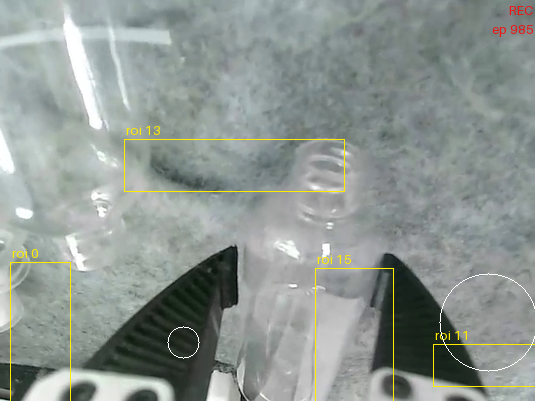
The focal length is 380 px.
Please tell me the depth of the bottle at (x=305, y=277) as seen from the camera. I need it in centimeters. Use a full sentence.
The bottle at (x=305, y=277) has a depth from the camera of 12.7 cm.
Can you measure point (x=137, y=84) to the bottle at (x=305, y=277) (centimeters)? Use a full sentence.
Measured in 3D, the distance from point (x=137, y=84) to the bottle at (x=305, y=277) is 7.9 cm.
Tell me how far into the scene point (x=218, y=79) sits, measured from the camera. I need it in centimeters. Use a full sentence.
The image puts point (x=218, y=79) at a depth of 10.5 cm.
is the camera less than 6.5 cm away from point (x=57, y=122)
Nope
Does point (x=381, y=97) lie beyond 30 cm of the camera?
Nope
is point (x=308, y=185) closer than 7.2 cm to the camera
Nope
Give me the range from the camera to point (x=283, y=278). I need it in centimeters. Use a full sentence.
Relative to the camera, point (x=283, y=278) sits at a depth of 12.8 cm.
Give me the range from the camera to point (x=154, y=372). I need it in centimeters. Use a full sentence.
The camera is separated from point (x=154, y=372) by 8.4 cm.
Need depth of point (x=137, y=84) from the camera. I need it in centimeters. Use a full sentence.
Along the camera's viewing axis, point (x=137, y=84) is 10.7 cm out.
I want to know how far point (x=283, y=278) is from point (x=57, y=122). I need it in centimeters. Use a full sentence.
The direct distance between point (x=283, y=278) and point (x=57, y=122) works out to 8.6 cm.
